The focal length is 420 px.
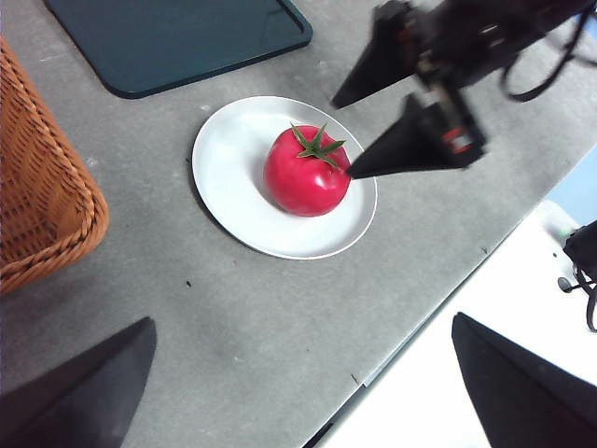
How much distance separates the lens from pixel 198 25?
480mm

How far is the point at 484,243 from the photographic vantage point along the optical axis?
0.480 m

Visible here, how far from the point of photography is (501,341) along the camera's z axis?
0.102 m

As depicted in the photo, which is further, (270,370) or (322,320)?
(322,320)

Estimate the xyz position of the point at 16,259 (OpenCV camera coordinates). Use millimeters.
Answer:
(-208, 26, 307)

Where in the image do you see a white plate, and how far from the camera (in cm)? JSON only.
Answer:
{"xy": [233, 158], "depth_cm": 41.5}

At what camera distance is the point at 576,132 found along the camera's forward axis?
2.140 ft

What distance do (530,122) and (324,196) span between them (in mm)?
414

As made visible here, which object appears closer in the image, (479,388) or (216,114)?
(479,388)

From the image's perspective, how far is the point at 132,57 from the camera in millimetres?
428

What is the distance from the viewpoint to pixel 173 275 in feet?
1.138

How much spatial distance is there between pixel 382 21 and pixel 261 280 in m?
0.226

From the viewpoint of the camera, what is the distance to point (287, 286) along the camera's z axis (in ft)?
1.237

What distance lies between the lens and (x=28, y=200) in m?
0.325

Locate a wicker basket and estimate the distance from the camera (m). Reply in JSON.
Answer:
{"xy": [42, 205], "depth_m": 0.320}

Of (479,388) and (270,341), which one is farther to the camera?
(270,341)

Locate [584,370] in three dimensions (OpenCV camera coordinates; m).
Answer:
(0.291, 0.152, 0.443)

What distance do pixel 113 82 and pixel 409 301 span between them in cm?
35.2

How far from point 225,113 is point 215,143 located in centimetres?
3.6

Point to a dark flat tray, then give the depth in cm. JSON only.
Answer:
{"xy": [176, 36], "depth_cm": 46.1}

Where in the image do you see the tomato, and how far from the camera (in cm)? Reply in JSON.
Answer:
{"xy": [308, 174], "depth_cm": 37.1}
